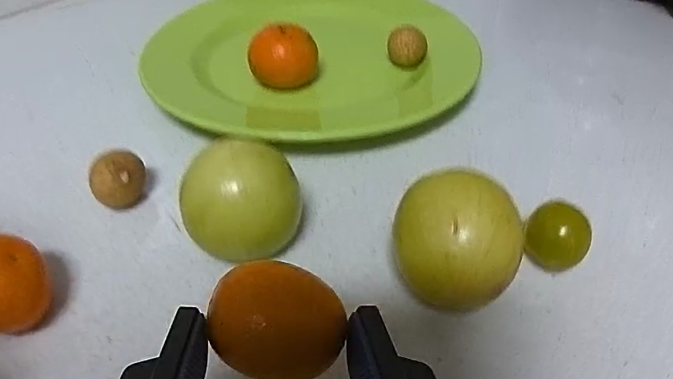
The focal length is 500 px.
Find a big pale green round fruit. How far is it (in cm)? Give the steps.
Location: (240, 193)
Edges: (179, 200), (301, 200)
Size in pixels = 301 - 179 = 122 px
True size ≈ 4.7 cm
Distance = focal length × true size / size in pixels = 500 × 4.7 / 122 = 19.3 cm
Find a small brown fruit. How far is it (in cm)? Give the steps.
Location: (119, 171)
Edges: (117, 149), (117, 208)
Size in pixels = 208 - 149 = 59 px
True size ≈ 2.8 cm
Distance = focal length × true size / size in pixels = 500 × 2.8 / 59 = 23.7 cm
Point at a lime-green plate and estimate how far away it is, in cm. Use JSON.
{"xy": [195, 73], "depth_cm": 30.7}
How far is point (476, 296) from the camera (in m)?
0.156
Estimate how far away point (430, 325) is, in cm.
17.5
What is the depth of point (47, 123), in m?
0.301
